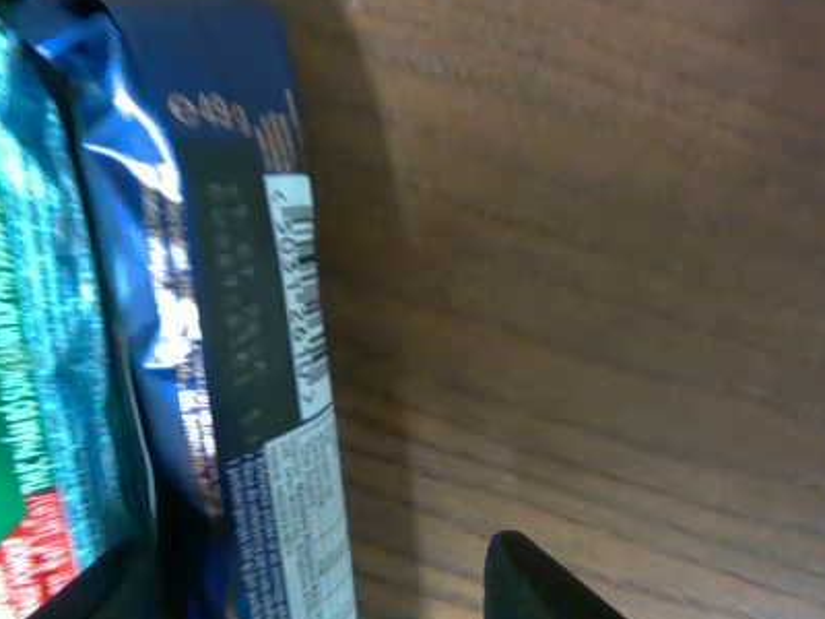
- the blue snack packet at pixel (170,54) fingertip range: 3in.
